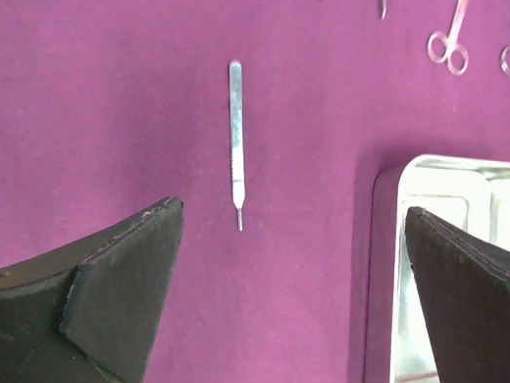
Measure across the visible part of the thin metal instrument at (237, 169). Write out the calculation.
True size ~ 13.0 cm
Opposite edges: (234, 60), (239, 230)
Apparent size = sqrt((239 - 234)**2 + (230 - 60)**2) = 170 px
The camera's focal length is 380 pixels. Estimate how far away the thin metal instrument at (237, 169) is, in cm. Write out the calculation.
Depth = focal length * true size / apparent size = 380 * 13.0 / 170 = 29.1 cm
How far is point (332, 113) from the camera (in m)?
0.328
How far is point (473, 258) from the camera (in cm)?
9.3
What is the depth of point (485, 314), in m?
0.086
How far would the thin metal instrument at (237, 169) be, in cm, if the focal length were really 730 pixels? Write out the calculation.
Depth = focal length * true size / apparent size = 730 * 13.0 / 170 = 55.8 cm
